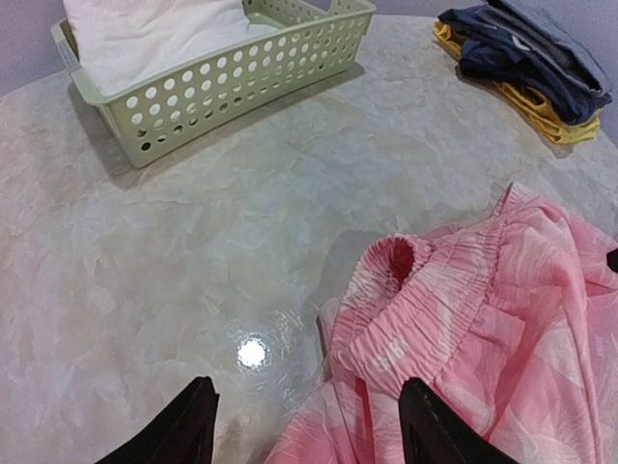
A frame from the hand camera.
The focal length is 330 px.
Hit the larger white garment located at (131, 41) sideways toward the farthest side edge of the frame. Which way is that, right or left?
Right
Would cropping away the right half of this picture keep the part of the pink garment located at (496, 309) in view?
No
Before grasping, the arm should get the pink garment located at (496, 309) into the image centre. Should the camera yaw left or right?
Right
Dragging the larger white garment located at (131, 41) to the right in the image: away from the centre or toward the centre?
Toward the centre
